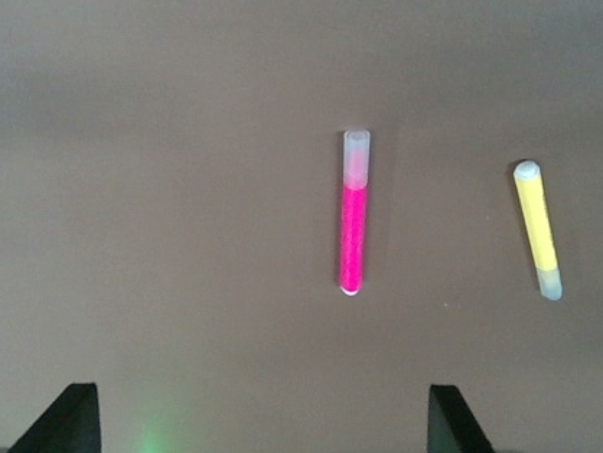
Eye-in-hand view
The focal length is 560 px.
What depth would a depth sensor at the camera report for the spot at pixel [98, 42]?
A: 29cm
B: 56cm
A
What depth would a depth sensor at the camera report for the spot at pixel [13, 296]?
A: 26cm
B: 40cm
B
What depth would a depth sensor at the camera report for the spot at pixel [88, 432]?
A: 22cm
B: 15cm
B
What depth would a depth sensor at the camera report for the spot at pixel [582, 224]?
A: 18cm
B: 40cm
B
What depth would a depth sensor at the camera report for the spot at pixel [104, 251]?
A: 38cm
B: 14cm
C: 23cm
D: 64cm
A
What depth would a depth sensor at the camera report for the spot at pixel [333, 414]?
A: 101cm
B: 53cm
B
